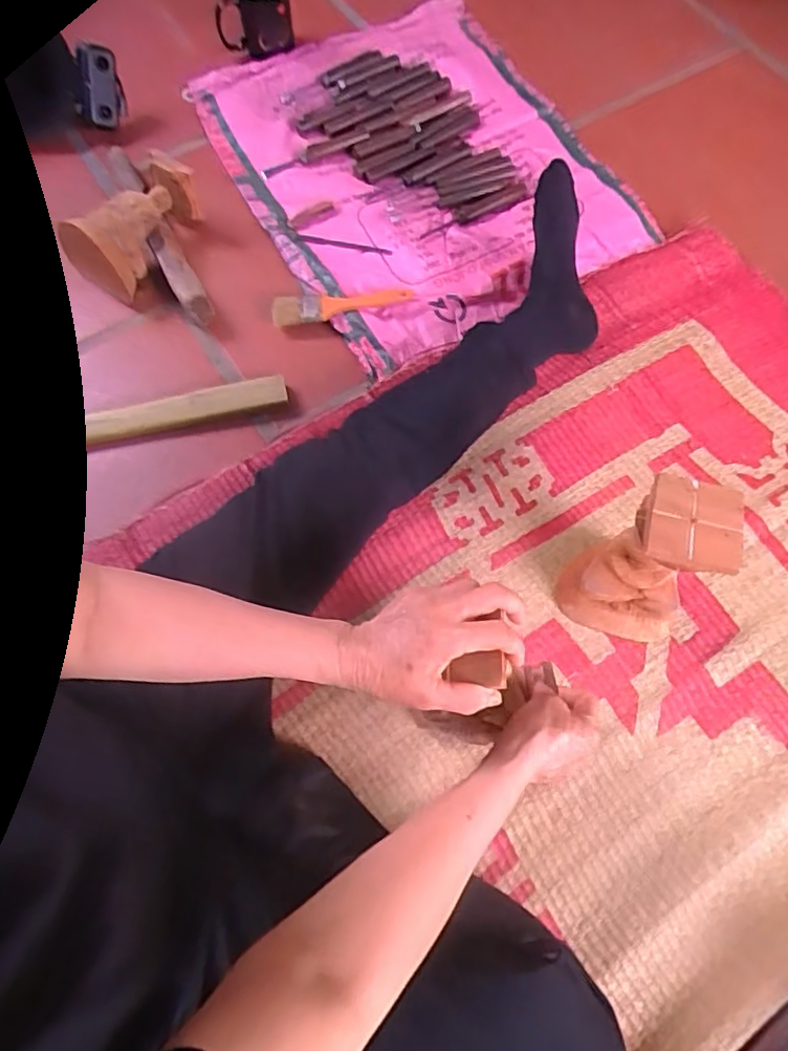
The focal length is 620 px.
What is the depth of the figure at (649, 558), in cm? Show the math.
Edge pixels: (590, 629), (732, 489)
Actual size ≈ 20.0 cm
Apparent size = √((732 − 590)² + (629 − 489)²) = 199 px
Distance = focal length × actual size / apparent size = 620 × 20.0 / 199 = 62.3 cm
